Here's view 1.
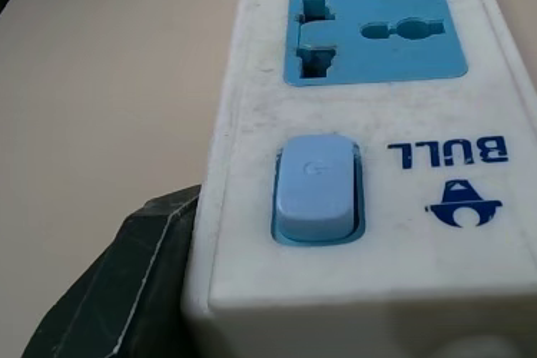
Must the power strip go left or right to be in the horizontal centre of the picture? Left
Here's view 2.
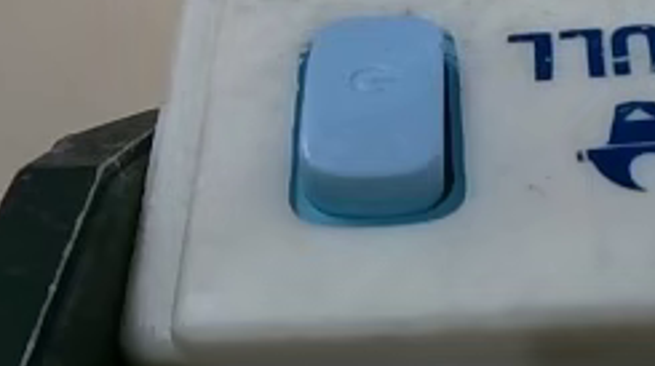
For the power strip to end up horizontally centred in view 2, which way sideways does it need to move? Left
